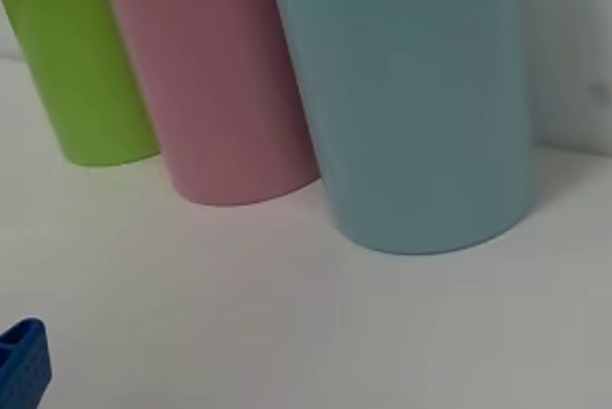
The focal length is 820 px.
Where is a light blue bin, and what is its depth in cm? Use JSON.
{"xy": [405, 40], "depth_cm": 46.5}
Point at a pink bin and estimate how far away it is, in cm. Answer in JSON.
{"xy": [193, 3], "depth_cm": 55.8}
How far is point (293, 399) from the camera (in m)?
0.432
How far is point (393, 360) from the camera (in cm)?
44.7
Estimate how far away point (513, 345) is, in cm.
44.0
